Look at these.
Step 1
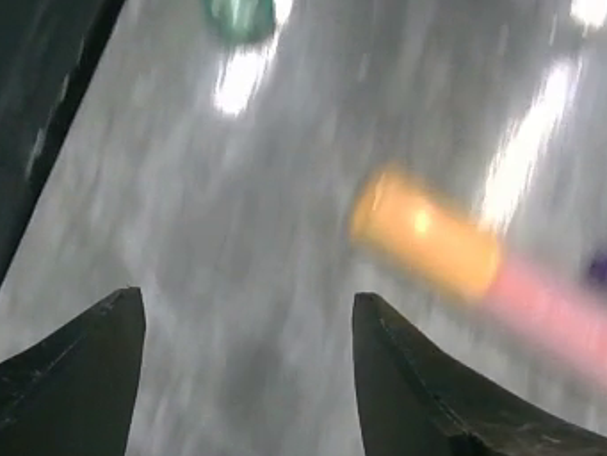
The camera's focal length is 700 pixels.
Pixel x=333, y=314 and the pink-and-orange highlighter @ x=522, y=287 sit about 5.9 centimetres from each other.
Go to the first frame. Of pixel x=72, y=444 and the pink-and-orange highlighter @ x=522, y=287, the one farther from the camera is the pink-and-orange highlighter @ x=522, y=287.
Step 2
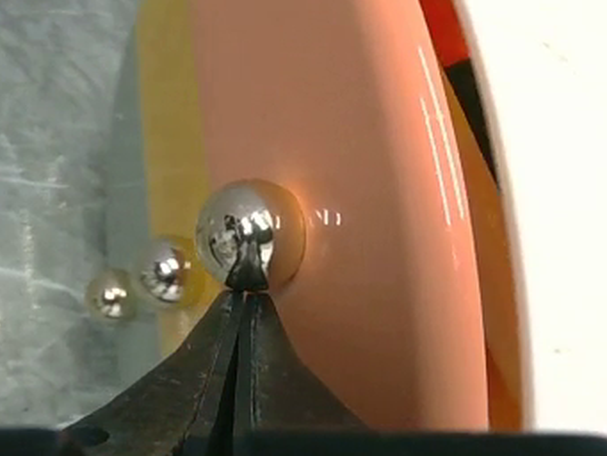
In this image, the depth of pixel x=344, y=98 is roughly 13.0 centimetres.
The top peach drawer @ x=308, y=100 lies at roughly 13.9 centimetres from the camera.
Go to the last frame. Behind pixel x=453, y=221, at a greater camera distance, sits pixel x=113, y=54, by 24.5 centimetres.
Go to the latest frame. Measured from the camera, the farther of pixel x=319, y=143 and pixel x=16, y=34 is pixel x=16, y=34.
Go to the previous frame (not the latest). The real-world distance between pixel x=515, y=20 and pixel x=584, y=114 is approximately 3.7 centimetres.
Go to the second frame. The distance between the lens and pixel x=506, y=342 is 11.7 centimetres.
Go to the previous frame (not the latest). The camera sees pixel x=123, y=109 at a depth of 23.1 centimetres.
